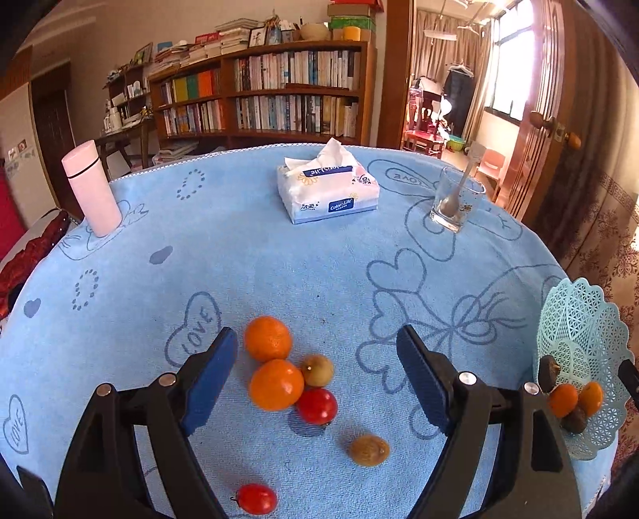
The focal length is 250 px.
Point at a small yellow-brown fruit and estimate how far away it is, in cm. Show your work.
Position in the image: (316, 370)
Edges: (301, 371), (334, 371)
Size in pixels = 334 − 301 = 33 px
Physical size ≈ 2.4 cm
Depth = focal length × physical size / size in pixels = 250 × 2.4 / 33 = 18.2 cm
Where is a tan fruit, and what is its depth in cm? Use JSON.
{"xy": [368, 450], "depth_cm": 12.5}
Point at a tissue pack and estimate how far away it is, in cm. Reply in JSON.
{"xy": [328, 192], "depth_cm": 29.7}
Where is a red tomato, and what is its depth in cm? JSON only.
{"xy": [316, 405], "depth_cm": 14.9}
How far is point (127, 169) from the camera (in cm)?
214.3
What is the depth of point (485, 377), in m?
0.172
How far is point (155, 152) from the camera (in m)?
1.579
